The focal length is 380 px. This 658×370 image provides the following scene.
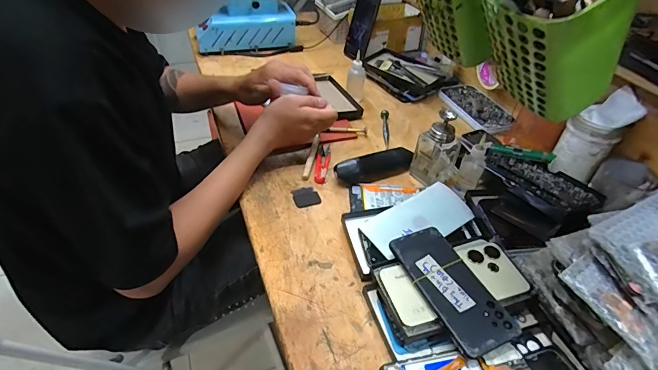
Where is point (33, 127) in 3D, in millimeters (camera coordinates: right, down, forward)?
(-270, -53, 349)

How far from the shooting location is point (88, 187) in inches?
15.75

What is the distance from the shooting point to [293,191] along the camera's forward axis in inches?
23.52

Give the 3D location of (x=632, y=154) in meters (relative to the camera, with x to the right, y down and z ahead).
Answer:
(0.452, -0.045, 0.569)

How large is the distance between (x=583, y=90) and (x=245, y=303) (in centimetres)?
66.8

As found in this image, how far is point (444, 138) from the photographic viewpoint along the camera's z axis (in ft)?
1.90

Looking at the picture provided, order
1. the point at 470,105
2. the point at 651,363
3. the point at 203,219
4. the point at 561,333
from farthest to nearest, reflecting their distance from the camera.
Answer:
the point at 470,105 → the point at 203,219 → the point at 561,333 → the point at 651,363

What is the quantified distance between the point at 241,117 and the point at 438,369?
0.58m

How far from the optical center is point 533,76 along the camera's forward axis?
0.29 meters

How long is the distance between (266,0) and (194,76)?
1.068ft

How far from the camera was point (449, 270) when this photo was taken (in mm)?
448

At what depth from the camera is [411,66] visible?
2.813 ft

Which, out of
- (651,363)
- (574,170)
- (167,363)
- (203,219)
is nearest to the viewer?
(651,363)

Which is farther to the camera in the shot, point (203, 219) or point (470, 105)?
point (470, 105)

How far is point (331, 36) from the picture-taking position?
3.278 ft

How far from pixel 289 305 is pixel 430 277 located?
0.549ft

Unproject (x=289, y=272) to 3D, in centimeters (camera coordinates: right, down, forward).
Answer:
(-5.1, 11.2, 48.5)

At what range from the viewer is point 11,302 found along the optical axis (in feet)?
3.98

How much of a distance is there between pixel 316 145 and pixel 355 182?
0.11 metres

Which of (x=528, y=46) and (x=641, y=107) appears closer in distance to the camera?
(x=528, y=46)

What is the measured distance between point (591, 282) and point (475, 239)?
15.4 centimetres

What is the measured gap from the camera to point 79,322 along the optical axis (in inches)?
21.21

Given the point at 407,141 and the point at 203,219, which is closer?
the point at 203,219
